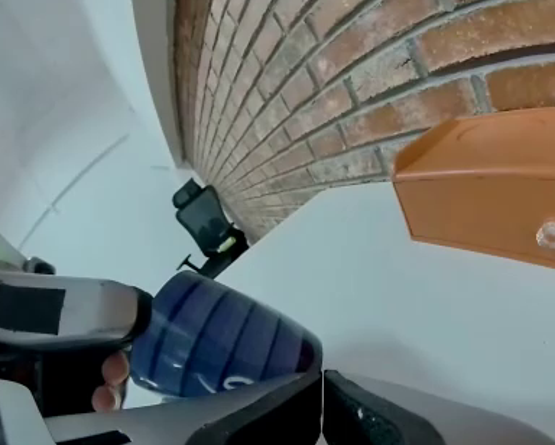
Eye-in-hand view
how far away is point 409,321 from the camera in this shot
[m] Roughly 0.118 m.
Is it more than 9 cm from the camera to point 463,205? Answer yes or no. Yes.
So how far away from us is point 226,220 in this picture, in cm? Point 226,220 sits about 200.7 cm away.
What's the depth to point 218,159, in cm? Maybe 124.7 cm.
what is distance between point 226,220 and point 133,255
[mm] That's roughly 1360 mm.
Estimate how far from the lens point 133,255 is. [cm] Roughly 242.8 cm from the viewpoint.
